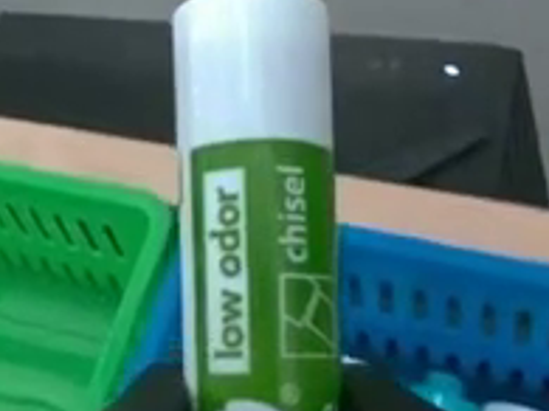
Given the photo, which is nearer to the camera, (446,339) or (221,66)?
(221,66)

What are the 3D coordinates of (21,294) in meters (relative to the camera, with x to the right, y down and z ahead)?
(-0.074, 0.026, 0.259)

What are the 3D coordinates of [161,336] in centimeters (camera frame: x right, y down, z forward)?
(-2.3, 2.7, 18.7)

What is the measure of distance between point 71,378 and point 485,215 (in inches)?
4.66

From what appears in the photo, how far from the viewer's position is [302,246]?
0.095 m

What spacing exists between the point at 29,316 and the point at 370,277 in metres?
0.110

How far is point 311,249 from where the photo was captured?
0.313 feet

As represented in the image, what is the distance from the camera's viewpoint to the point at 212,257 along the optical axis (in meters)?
0.094

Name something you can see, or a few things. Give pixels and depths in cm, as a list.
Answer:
- green marker (251, 263): 9.3 cm

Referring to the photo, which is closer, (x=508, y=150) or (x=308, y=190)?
(x=308, y=190)

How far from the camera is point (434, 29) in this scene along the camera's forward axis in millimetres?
1314

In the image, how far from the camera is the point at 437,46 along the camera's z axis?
0.686 meters

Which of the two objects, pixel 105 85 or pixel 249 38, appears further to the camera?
pixel 105 85

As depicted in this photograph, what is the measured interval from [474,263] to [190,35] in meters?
0.097

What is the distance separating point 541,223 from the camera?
0.241 m

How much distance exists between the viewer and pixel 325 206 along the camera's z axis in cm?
9.8

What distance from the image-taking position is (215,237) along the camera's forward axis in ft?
0.310

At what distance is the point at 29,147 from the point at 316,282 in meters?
0.206
